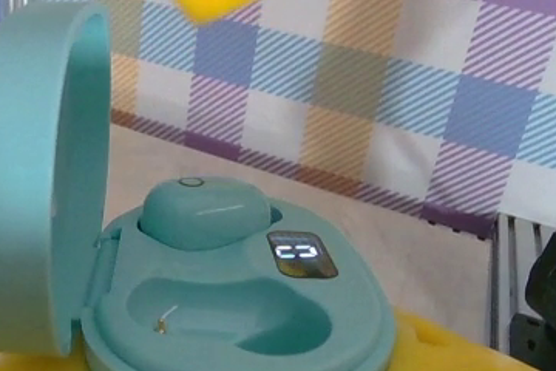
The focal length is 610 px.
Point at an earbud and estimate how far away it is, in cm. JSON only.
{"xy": [189, 212], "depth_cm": 9.0}
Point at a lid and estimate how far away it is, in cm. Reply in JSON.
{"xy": [37, 136], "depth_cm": 5.2}
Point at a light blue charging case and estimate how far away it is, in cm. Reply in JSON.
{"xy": [233, 322], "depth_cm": 7.7}
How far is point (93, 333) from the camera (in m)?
0.068
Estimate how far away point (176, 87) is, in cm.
88.8
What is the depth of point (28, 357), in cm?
7.0
